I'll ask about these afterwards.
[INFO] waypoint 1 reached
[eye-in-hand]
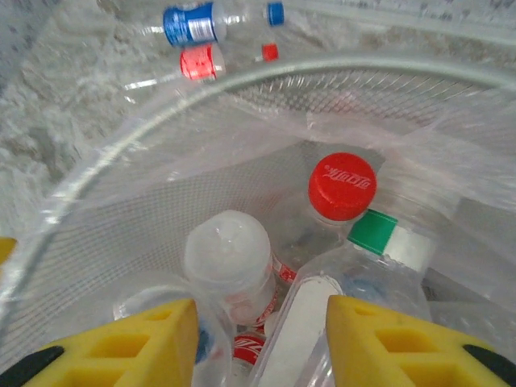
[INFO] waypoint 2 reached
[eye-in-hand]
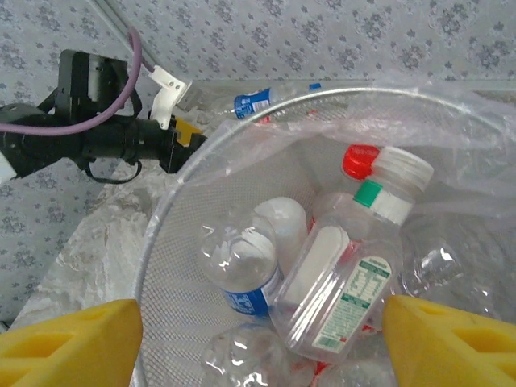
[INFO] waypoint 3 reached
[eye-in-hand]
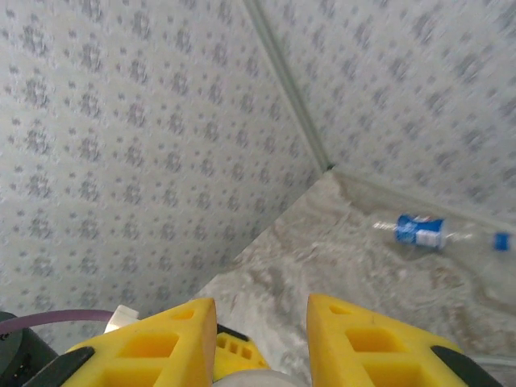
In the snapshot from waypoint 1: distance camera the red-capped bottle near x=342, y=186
0.143 meters

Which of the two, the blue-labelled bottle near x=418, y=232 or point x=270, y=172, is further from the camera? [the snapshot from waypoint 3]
point x=270, y=172

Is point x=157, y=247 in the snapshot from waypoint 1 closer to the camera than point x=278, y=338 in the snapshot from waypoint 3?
yes

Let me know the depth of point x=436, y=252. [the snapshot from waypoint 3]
0.588 meters

